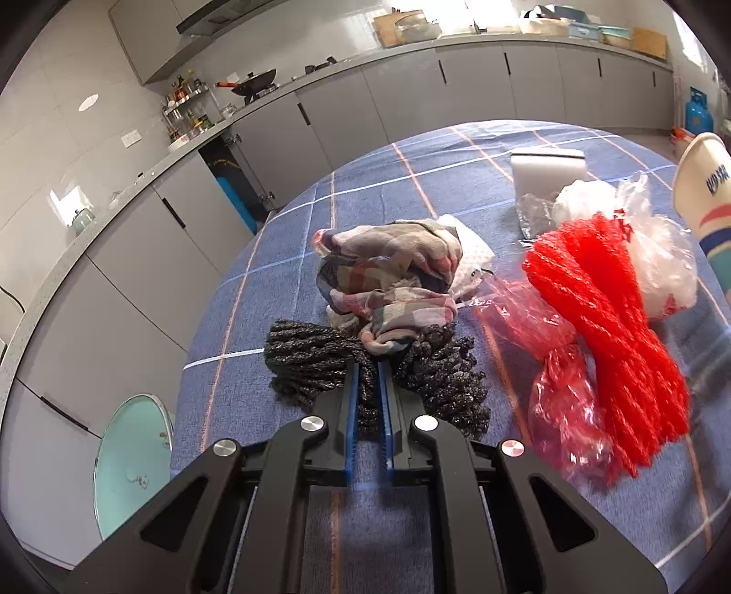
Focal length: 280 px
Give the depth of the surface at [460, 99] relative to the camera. 125.7 centimetres
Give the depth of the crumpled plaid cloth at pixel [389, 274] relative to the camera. 13.2 centimetres
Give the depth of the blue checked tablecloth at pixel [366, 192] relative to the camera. 28.6 centimetres
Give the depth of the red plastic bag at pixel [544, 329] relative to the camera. 10.1 centimetres
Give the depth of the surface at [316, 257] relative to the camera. 23.6 centimetres
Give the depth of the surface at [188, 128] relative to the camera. 149.9 centimetres
